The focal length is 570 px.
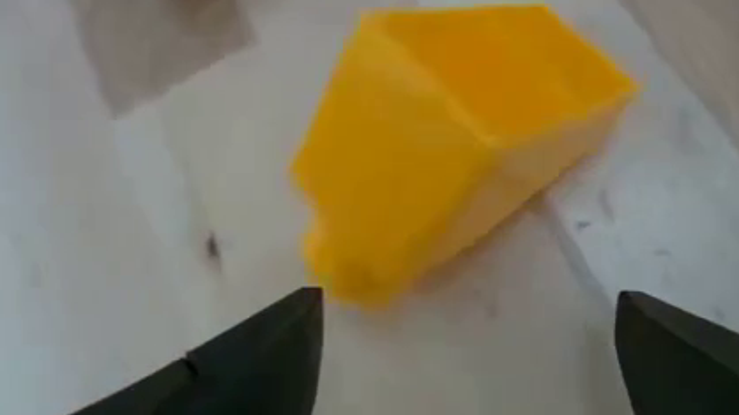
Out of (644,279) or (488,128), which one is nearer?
(488,128)

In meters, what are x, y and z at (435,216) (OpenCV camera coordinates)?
(0.012, 0.002, 0.099)

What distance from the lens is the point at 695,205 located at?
0.407ft

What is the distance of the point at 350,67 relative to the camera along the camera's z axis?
0.102 metres

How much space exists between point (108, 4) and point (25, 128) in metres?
0.044

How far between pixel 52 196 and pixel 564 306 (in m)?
0.139

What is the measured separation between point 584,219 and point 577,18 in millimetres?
54

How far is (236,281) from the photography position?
0.145m

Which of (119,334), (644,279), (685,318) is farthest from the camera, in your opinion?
(119,334)

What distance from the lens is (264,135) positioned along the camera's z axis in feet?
0.508

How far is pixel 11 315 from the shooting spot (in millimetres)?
157

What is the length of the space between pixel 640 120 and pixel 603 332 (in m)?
0.052

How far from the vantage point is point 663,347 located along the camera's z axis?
0.275 ft

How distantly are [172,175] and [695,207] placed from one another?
0.430 feet

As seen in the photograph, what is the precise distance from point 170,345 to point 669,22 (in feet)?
0.484

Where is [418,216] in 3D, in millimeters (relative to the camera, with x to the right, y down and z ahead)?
(9, 2, 101)

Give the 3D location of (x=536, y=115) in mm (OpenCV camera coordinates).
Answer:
(31, -17, 103)

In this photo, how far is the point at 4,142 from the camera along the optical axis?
0.570ft

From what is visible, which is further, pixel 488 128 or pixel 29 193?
pixel 29 193

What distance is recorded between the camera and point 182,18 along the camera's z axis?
0.172 m

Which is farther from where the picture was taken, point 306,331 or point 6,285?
point 6,285

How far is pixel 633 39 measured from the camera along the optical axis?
0.139m

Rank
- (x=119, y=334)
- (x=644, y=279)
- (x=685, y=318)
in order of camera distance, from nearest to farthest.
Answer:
(x=685, y=318), (x=644, y=279), (x=119, y=334)
